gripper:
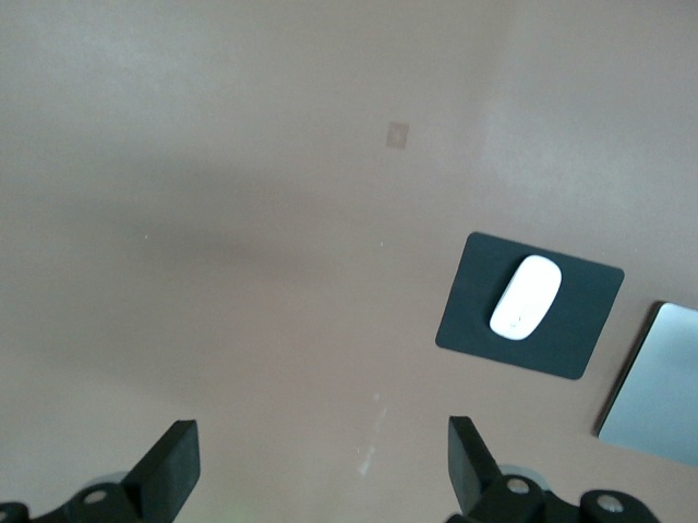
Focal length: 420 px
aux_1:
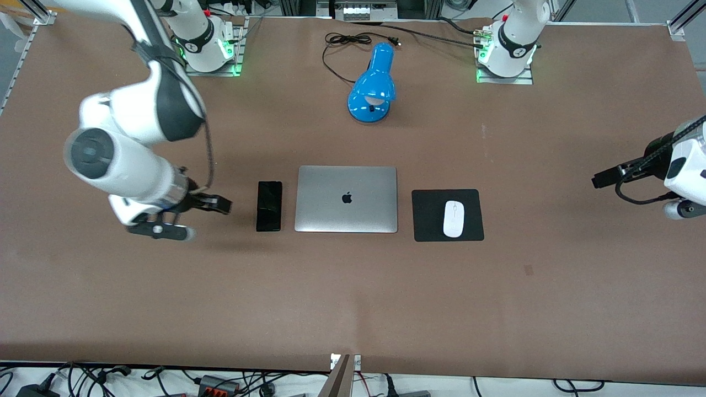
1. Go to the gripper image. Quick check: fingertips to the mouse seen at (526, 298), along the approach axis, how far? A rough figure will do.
36 cm
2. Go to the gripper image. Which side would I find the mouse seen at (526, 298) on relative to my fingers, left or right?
Right
